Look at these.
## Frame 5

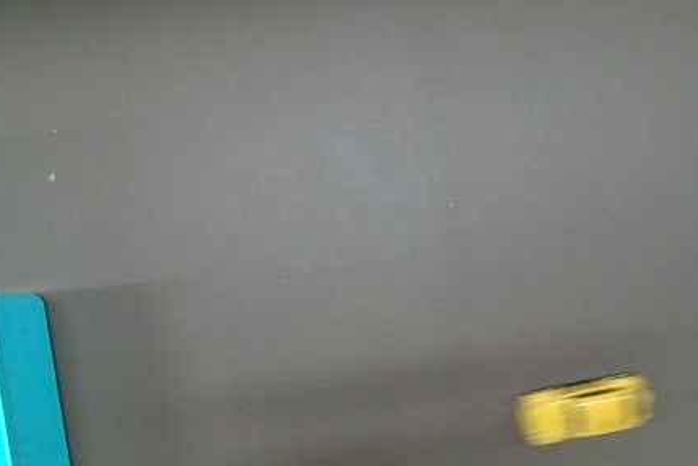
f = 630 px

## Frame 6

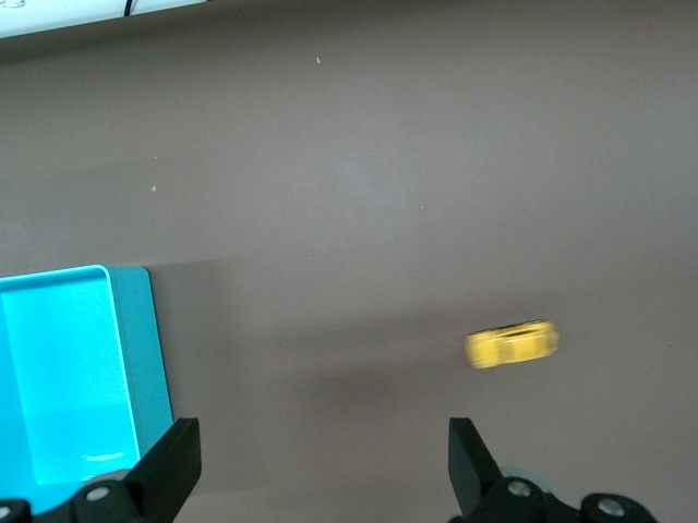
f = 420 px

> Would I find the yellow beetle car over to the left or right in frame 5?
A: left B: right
B
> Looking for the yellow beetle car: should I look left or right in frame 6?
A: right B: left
A
